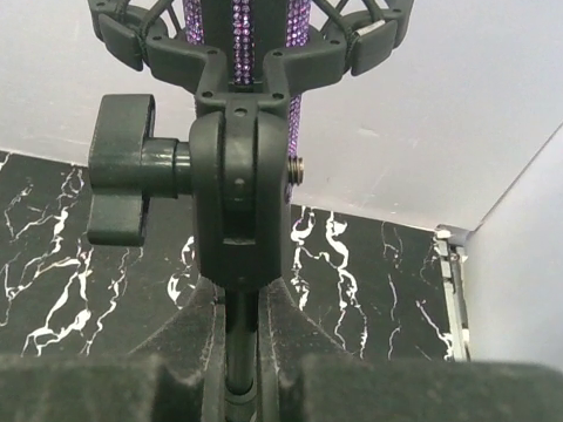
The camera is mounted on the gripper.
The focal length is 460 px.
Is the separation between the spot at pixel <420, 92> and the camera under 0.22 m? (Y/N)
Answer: N
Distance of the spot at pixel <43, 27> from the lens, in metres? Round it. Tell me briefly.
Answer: The spot at pixel <43, 27> appears at a camera distance of 0.40 m.
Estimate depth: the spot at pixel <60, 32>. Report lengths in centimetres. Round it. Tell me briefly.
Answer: The spot at pixel <60, 32> has a depth from the camera of 40 cm.
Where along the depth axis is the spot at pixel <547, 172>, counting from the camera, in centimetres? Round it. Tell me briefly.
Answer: The range from the camera to the spot at pixel <547, 172> is 44 cm.
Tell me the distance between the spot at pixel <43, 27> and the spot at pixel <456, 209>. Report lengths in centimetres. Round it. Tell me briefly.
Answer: From the spot at pixel <43, 27> to the spot at pixel <456, 209> it is 46 cm.
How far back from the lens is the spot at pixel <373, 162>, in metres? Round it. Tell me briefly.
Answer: From where the picture was taken, the spot at pixel <373, 162> is about 0.49 m away.
